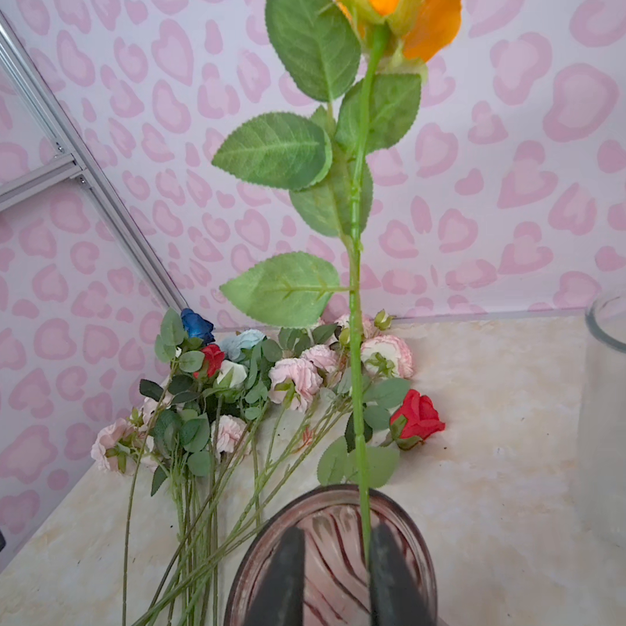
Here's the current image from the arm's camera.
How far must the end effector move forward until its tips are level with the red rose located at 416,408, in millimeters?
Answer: 290 mm
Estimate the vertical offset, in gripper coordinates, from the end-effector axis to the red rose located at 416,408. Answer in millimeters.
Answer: down by 190 mm
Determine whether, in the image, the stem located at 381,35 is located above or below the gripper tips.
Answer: above
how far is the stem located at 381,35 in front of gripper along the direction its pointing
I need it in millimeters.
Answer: 138 mm
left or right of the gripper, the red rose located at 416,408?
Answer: right
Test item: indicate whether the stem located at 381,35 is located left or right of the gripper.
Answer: right
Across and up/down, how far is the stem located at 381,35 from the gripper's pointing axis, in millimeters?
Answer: right by 23 mm, then up by 116 mm
